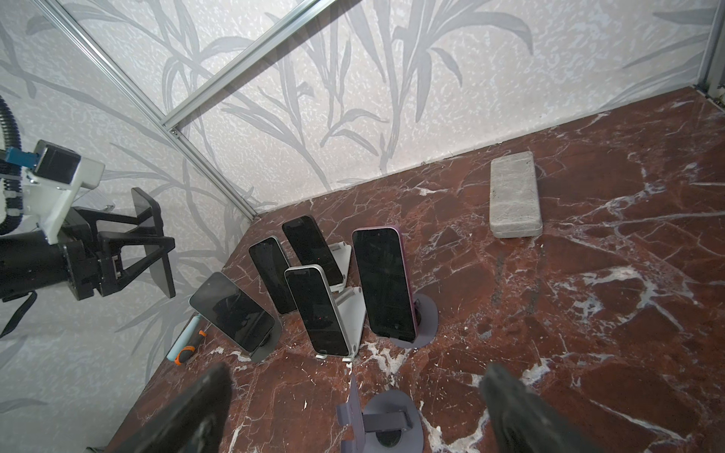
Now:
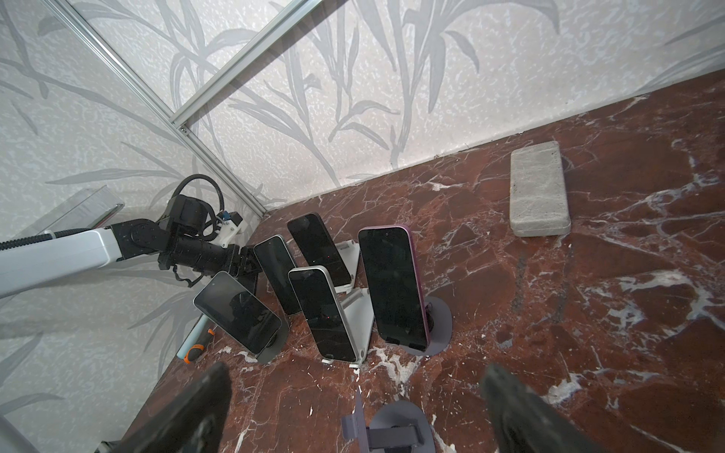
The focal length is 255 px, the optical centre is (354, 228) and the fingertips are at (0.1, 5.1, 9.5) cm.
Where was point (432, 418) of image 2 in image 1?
[420, 404]
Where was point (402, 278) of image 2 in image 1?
[392, 276]
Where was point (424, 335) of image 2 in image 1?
[412, 328]
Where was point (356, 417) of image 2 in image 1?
[350, 405]
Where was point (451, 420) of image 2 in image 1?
[437, 405]
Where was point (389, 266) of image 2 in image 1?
[380, 265]
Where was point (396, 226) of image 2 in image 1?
[387, 227]
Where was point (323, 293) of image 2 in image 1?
[318, 291]
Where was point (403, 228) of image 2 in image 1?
[394, 229]
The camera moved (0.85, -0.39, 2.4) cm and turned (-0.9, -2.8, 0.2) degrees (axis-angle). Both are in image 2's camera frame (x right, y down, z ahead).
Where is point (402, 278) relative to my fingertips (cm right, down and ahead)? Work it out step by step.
Match in image 1: (392, 276)
Lens distortion: small
Corrected for the turn = (392, 276) rotated by (0.9, 2.8, -0.2) degrees = (405, 272)
Parallax in y = 272 - 278 = -6 px, too small to triangulate
Depth ≈ 29.6 cm
Right of the camera ≈ 5.6 cm
Down from the camera ≈ 5.4 cm
From the fingertips = (right, down, depth) - fingertips = (5.6, 5.4, 29.6) - (0.1, 5.1, 9.5) = (5.5, 0.3, 20.1) cm
Between the fingers? no
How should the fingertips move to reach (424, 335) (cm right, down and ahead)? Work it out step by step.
Match in image 1: (412, 328)
Lens distortion: small, but non-square pixels can throw off triangulation
Depth ≈ 29.9 cm
Right of the camera ≈ 8.3 cm
Down from the camera ≈ 11.7 cm
From the fingertips = (right, down, depth) - fingertips = (8.3, 11.7, 29.9) - (0.1, 5.1, 9.5) = (8.2, 6.6, 20.4) cm
Between the fingers? no
